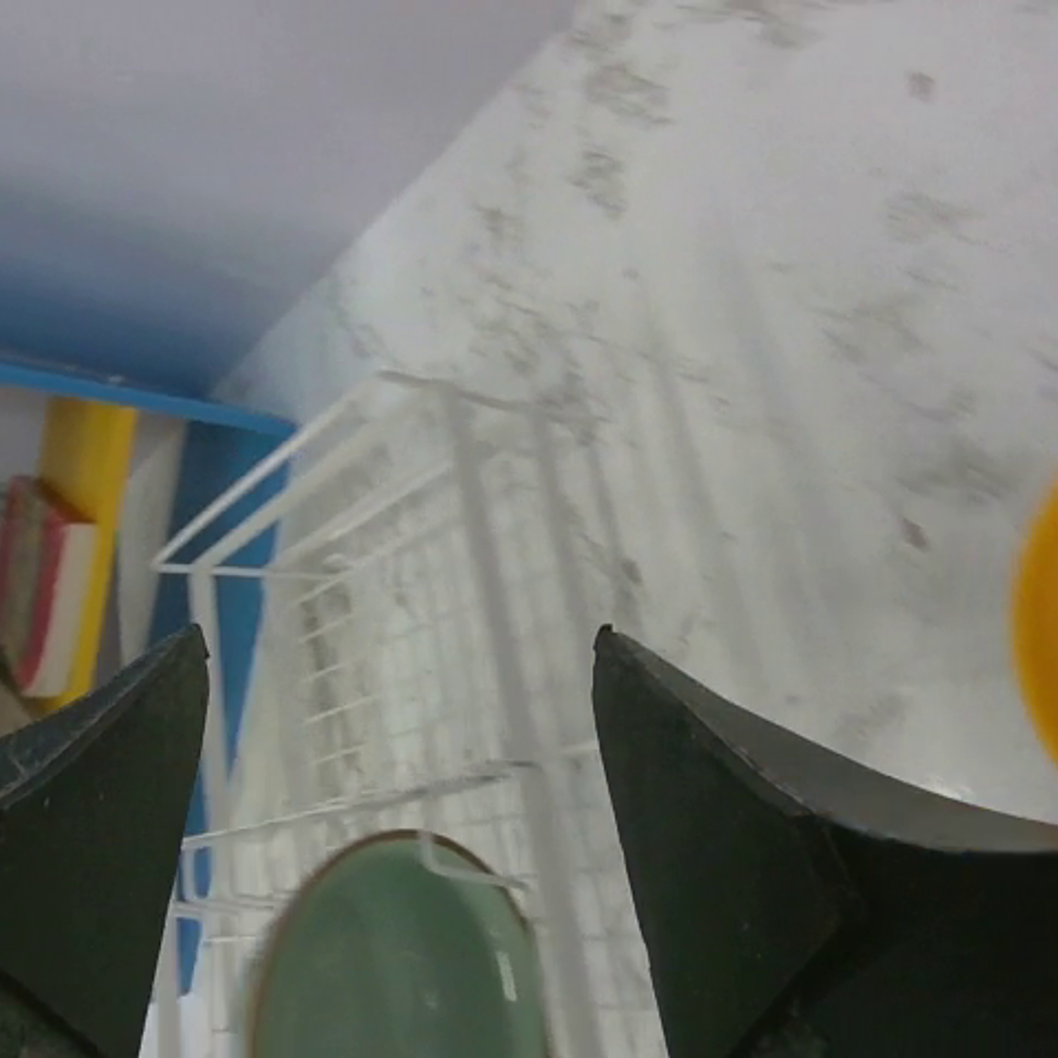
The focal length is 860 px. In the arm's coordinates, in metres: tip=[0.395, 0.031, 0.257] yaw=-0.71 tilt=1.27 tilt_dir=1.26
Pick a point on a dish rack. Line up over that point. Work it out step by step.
Dish rack: pixel (441, 574)
Going straight down, the gripper lands at: (966, 676)
Offset right in the picture ≈ -0.282 m
Offset up in the picture ≈ 0.074 m
Picture right, in the arm's axes = (cos(yaw), sin(yaw)) = (cos(-0.71), sin(-0.71)) = (0.758, -0.652)
Picture up, in the arm's axes = (-sin(yaw), cos(yaw)) = (0.652, 0.758)
Move = offset right × picture right + offset up × picture up = -0.282 × (0.758, -0.652) + 0.074 × (0.652, 0.758) = (-0.166, 0.240) m
Target = tip + move = (0.395, 0.031) + (-0.166, 0.240) = (0.229, 0.271) m
Length of the move = √((-0.166)² + 0.240²) = 0.292 m
Lined up to begin with (within 0.02 m)? 0.292 ≥ 0.02, so no
